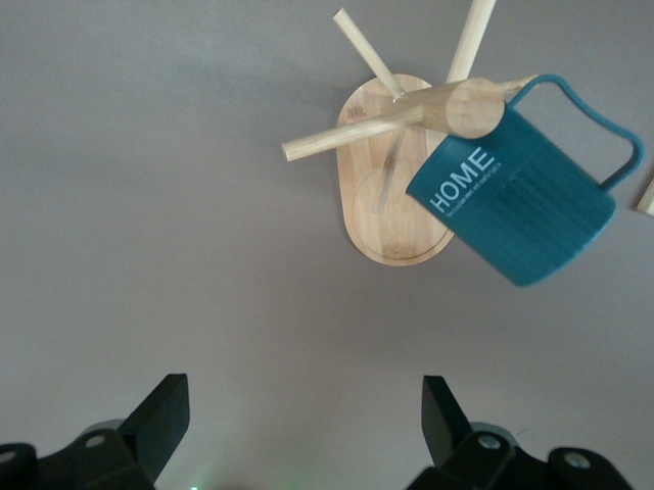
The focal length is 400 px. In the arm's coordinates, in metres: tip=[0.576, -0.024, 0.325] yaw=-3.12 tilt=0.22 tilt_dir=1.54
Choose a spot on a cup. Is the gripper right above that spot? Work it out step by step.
Cup: pixel (521, 204)
Going straight down, the gripper lands at: (323, 218)
Error right in the image ≈ 0.114 m
Error up in the image ≈ 0.066 m
Image right, in the arm's axes = (cos(yaw), sin(yaw)) = (cos(-3.12), sin(-3.12)) = (-1.000, -0.022)
Image up, in the arm's axes = (-sin(yaw), cos(yaw)) = (0.022, -1.000)
Move = error right × image right + error up × image up = 0.114 × (-1.000, -0.022) + 0.066 × (0.022, -1.000) = (-0.113, -0.069) m
New position = tip + move = (0.576, -0.024) + (-0.113, -0.069) = (0.463, -0.093) m
Distance to move = √((-0.113)² + (-0.069)²) = 0.132 m
Lined up (within 0.02 m)? 0.132 ≥ 0.02, so no
